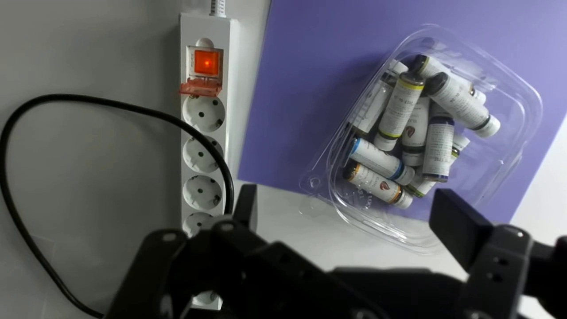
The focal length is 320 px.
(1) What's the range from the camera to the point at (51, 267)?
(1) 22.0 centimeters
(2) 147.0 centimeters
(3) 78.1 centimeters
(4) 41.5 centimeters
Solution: (4) 41.5 centimeters
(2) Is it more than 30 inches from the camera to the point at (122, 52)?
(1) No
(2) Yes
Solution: (1) No
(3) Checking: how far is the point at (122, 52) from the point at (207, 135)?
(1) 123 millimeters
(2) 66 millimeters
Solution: (1) 123 millimeters
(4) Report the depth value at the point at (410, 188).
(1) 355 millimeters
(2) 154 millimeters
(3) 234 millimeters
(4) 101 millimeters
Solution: (1) 355 millimeters
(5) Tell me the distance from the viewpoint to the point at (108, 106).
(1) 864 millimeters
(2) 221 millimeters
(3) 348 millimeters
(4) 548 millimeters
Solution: (3) 348 millimeters
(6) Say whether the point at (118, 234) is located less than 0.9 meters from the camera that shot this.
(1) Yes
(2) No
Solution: (1) Yes
